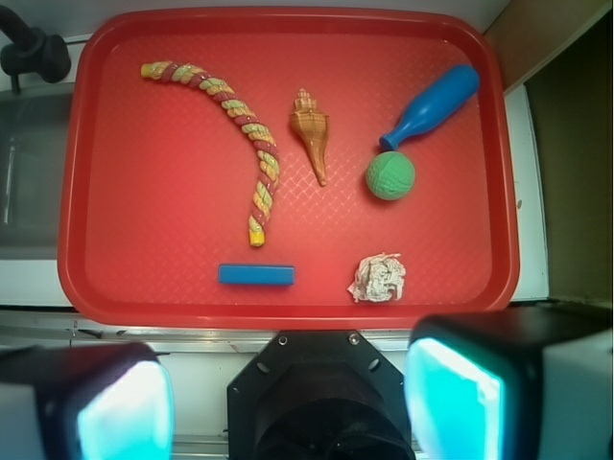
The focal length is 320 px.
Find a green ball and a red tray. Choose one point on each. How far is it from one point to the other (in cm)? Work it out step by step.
Green ball: at (390, 174), depth ≈ 26.2 cm
Red tray: at (106, 288), depth ≈ 28.3 cm
Gap in the image plane ≈ 27.1 cm
Depth gap = 28.3 − 26.2 = 2.1 cm
Straight-line distance = √(gap in the image plane² + depth gap²) = √(27.1² + 2.1²) = 27.2 cm
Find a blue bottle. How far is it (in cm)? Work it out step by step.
Pixel: (432, 106)
Opposite edges: (418, 94), (441, 123)
Apparent span = √((441 − 418)² + (123 − 94)²) = 37 px
Physical span ≈ 3.3 cm
Distance = focal length × physical span / apparent span = 320 × 3.3 / 37 = 28.5 cm
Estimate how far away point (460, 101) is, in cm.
28.5
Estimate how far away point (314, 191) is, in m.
0.295
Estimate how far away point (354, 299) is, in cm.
28.9
